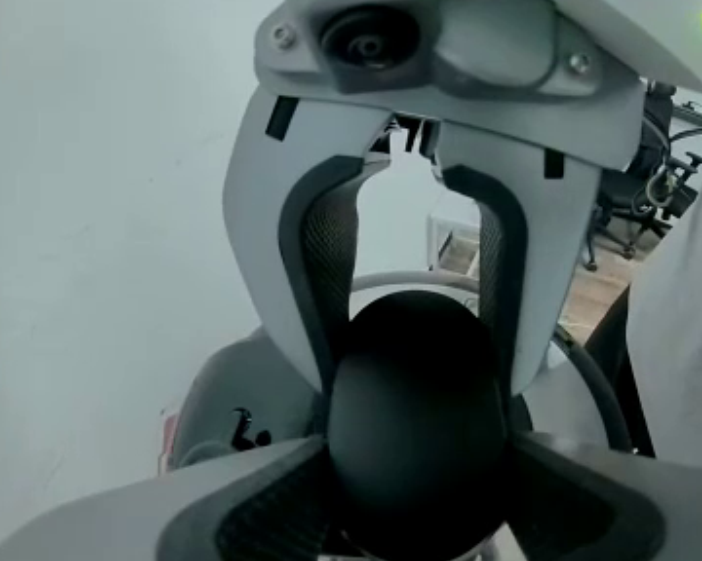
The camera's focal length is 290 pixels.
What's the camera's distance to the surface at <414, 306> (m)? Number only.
0.105
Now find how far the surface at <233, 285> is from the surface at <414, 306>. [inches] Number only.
19.1
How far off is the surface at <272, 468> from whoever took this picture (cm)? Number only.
6.3
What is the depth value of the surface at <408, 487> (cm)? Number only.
6.9
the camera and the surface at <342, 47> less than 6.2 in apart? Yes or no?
Yes
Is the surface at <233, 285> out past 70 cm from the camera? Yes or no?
No
